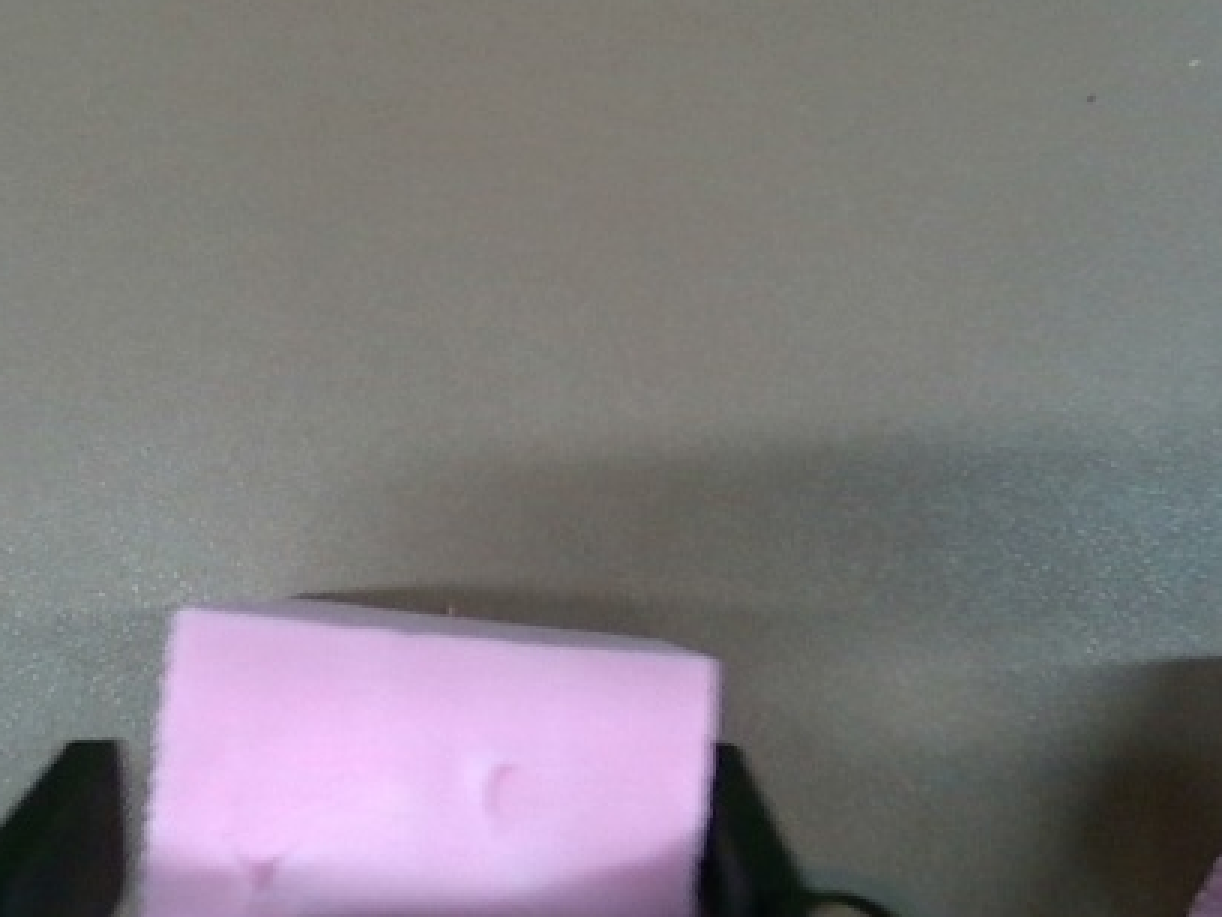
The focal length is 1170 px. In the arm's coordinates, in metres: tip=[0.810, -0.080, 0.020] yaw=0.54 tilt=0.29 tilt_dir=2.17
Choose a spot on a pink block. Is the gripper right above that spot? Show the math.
Pink block: pixel (426, 825)
Going straight down, the gripper lands at: (401, 826)
Error right in the picture ≈ 0.006 m
Error up in the picture ≈ 0.007 m
Picture right, in the arm's axes = (cos(yaw), sin(yaw)) = (cos(0.54), sin(0.54)) = (0.858, 0.514)
Picture up, in the arm's axes = (-sin(yaw), cos(yaw)) = (-0.514, 0.858)
Move = error right * picture right + error up * picture up = 0.006 * (0.858, 0.514) + 0.007 * (-0.514, 0.858) = (0.002, 0.009) m
New position = tip + move = (0.810, -0.080) + (0.002, 0.009) = (0.812, -0.071) m
Distance to move = sqrt(0.002^2 + 0.009^2) = 0.009 m
Lined up (within 0.02 m)? 0.009 < 0.02, so yes
